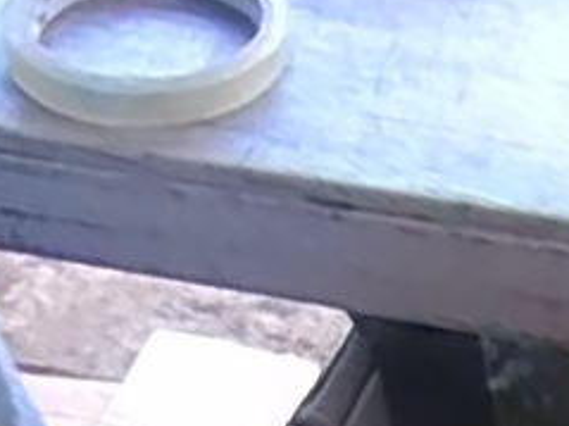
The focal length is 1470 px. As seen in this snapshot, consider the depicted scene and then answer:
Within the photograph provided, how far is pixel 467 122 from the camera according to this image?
45.5cm

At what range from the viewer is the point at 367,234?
0.437 meters

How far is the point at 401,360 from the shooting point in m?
0.728

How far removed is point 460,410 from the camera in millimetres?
713

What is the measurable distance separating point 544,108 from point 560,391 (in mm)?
268

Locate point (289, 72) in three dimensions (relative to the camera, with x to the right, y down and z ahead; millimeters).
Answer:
(2, -45, 471)

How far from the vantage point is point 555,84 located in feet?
1.541

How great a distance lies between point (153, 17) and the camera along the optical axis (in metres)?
0.487

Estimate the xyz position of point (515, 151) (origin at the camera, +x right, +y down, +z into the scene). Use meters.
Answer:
(0.070, -0.019, 0.445)

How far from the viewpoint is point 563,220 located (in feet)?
1.392

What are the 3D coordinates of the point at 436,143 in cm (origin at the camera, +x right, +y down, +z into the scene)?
(4.6, -2.1, 44.4)

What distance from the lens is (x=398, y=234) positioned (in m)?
0.434

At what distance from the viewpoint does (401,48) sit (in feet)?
1.579
